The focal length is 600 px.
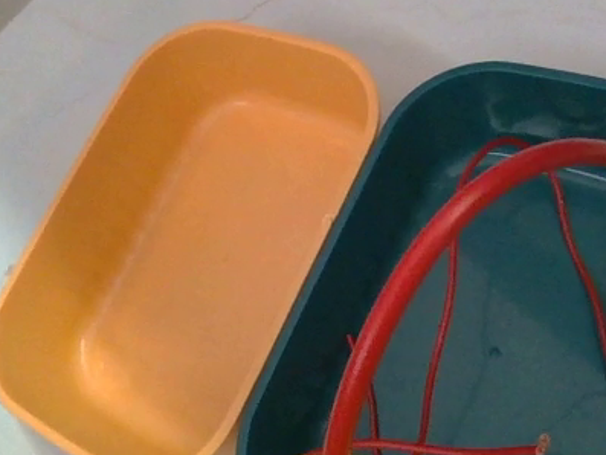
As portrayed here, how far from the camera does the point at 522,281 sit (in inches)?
11.98

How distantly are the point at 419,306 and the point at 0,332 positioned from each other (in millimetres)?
228

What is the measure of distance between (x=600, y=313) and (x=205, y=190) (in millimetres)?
243

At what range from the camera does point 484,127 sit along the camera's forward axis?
0.32 meters

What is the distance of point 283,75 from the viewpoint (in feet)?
1.20

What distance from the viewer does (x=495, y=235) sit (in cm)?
31.8

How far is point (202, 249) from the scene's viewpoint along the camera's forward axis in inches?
14.81

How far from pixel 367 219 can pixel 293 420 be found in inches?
4.17

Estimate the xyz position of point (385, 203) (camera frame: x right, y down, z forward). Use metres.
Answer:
(0.043, -0.012, 0.310)

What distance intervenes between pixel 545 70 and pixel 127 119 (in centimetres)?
23.6

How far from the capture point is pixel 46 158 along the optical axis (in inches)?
17.95

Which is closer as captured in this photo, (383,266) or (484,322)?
(484,322)

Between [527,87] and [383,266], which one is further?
[383,266]

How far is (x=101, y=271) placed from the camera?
1.244 feet

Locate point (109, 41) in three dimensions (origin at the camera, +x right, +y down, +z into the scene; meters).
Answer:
(-0.149, -0.143, 0.480)

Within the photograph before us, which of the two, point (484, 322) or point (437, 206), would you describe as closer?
point (484, 322)

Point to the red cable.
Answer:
(428, 237)

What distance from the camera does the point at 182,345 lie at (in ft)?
1.16
